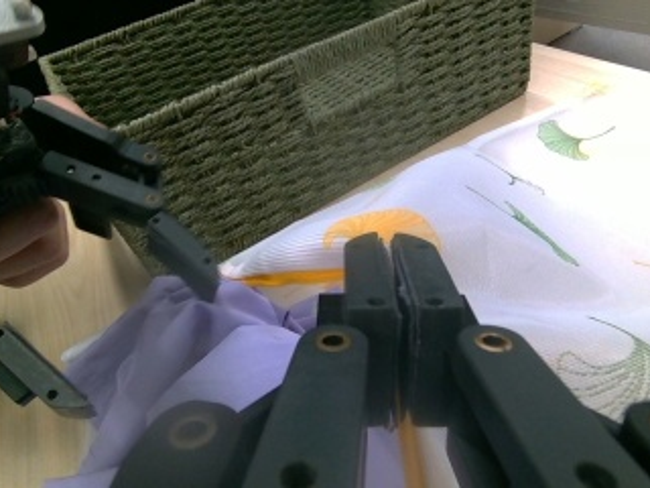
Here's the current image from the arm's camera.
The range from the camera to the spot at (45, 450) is 0.26 metres.
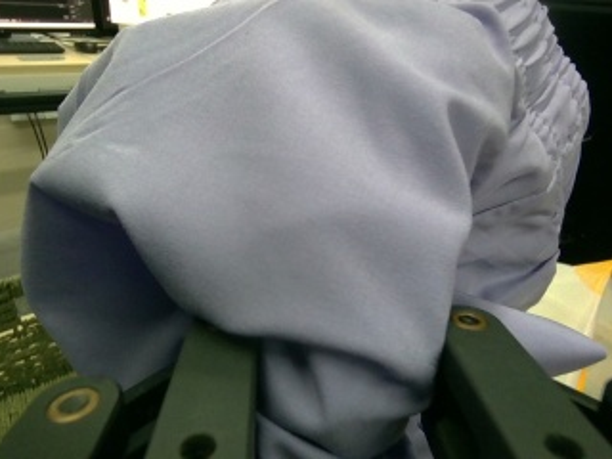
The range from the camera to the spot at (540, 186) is 0.09 metres.
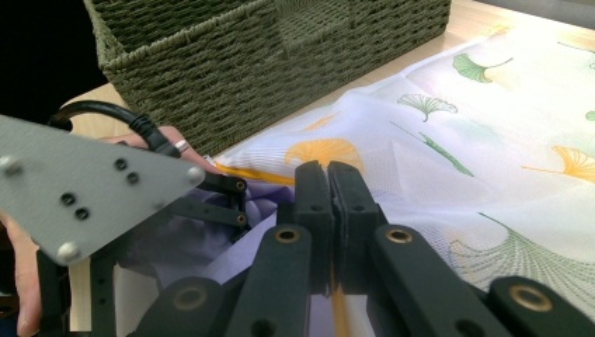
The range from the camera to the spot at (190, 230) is 0.17 metres.
